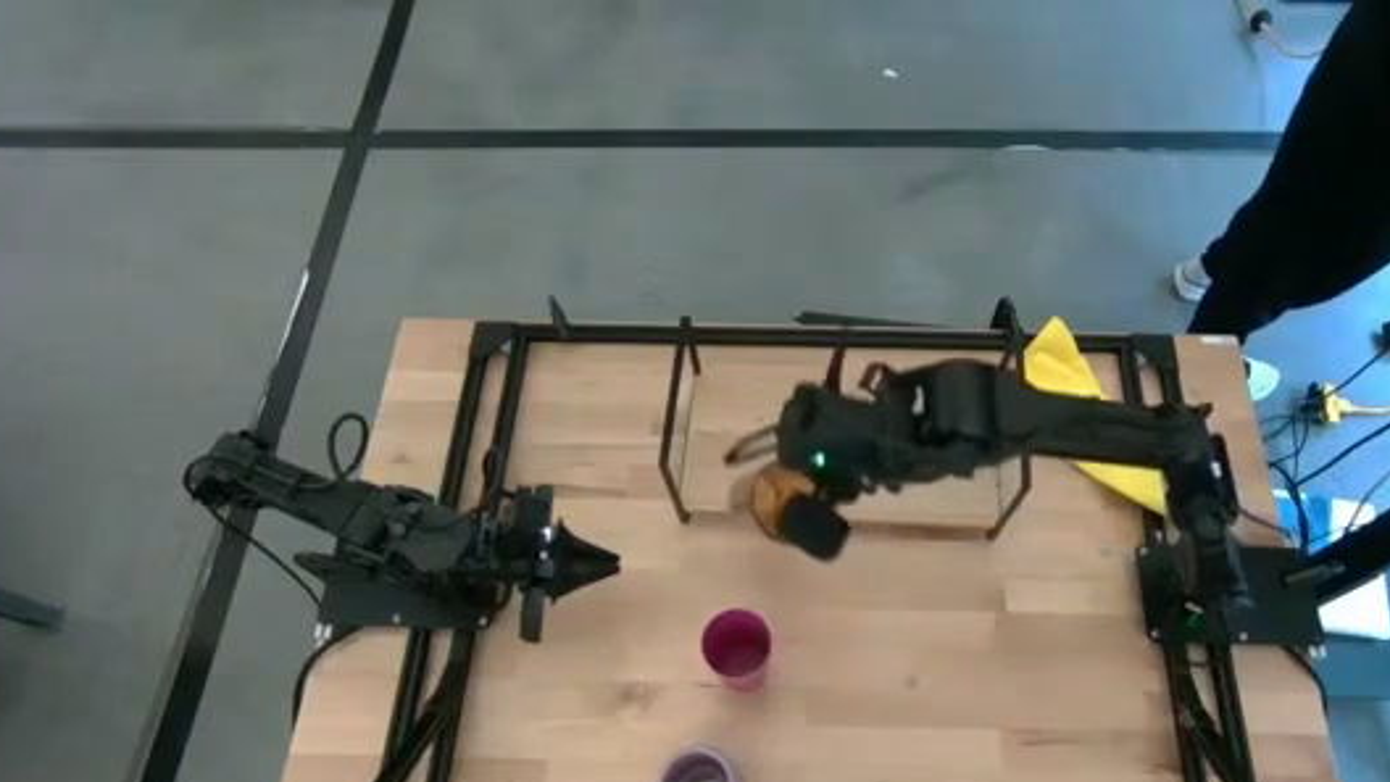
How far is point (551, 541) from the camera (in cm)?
90.7
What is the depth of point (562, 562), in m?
0.88
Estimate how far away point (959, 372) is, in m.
0.60
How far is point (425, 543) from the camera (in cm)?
77.5
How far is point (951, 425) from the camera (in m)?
0.59
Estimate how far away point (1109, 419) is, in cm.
62.7
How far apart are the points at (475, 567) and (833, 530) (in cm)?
38.5
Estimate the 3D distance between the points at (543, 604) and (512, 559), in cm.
6.3
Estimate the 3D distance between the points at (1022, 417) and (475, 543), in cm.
56.9
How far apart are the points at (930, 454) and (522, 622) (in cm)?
45.9
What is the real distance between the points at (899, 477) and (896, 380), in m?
0.08
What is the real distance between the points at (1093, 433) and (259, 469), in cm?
82.1
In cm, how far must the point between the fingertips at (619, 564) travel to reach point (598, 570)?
2.9
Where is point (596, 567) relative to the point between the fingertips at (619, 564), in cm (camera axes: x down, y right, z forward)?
0.0, -2.1, -2.2
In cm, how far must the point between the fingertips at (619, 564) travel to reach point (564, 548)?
6.2
